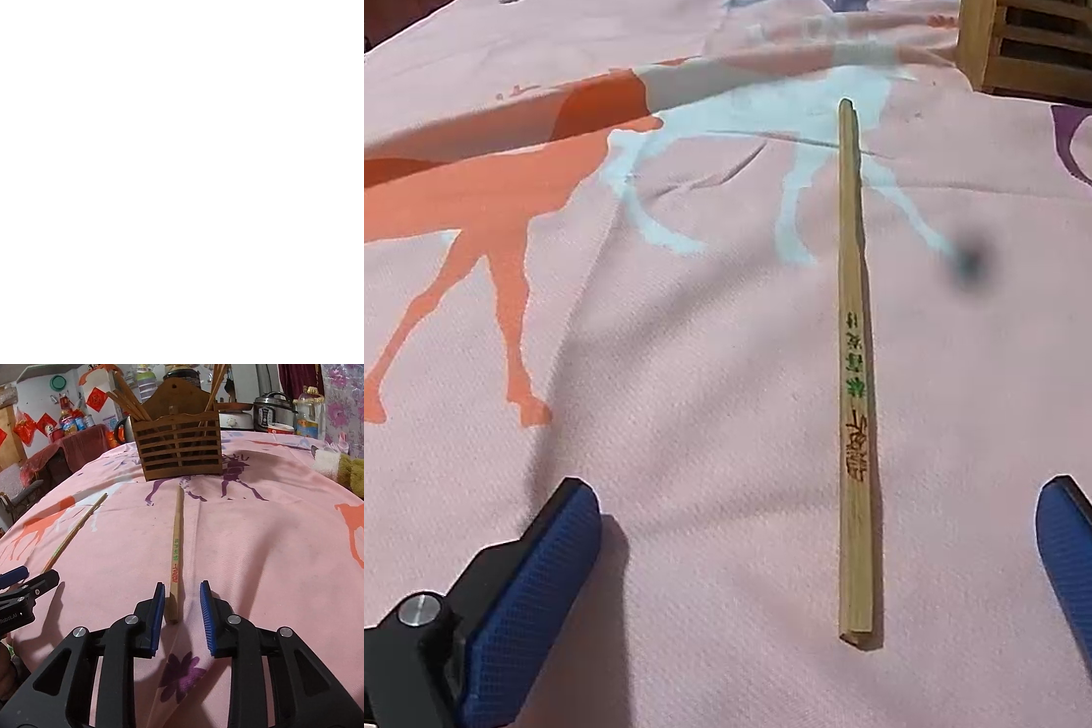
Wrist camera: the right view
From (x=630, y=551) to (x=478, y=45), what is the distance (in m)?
0.348

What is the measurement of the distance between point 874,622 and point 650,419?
0.218ft

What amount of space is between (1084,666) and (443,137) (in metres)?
0.278

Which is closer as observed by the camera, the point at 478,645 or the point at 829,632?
the point at 478,645

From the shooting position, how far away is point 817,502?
123mm

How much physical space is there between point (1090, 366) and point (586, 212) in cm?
16.3

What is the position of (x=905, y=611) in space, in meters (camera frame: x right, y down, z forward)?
(0.032, 0.048, 0.105)

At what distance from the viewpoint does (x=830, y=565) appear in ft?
0.371

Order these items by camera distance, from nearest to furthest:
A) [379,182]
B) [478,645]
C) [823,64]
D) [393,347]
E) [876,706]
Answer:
[478,645] < [876,706] < [393,347] < [379,182] < [823,64]

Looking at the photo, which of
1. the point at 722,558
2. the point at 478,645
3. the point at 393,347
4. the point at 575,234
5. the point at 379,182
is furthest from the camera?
the point at 379,182

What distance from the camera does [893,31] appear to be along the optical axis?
0.305m

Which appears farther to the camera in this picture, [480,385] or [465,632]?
[480,385]

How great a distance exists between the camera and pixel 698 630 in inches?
4.14

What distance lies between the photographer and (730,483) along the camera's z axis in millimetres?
127

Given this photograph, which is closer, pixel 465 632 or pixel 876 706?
pixel 465 632

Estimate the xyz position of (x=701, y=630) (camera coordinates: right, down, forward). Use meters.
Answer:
(-0.006, 0.049, 0.105)

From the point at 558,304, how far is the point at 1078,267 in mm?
161

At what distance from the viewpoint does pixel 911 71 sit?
0.875 ft

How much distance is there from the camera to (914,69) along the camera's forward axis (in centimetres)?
27.1

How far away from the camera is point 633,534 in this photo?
0.119m

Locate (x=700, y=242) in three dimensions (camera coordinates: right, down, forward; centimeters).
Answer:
(-0.9, -3.6, 18.1)

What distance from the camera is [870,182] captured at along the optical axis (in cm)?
20.2

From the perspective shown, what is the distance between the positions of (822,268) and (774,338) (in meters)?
0.032
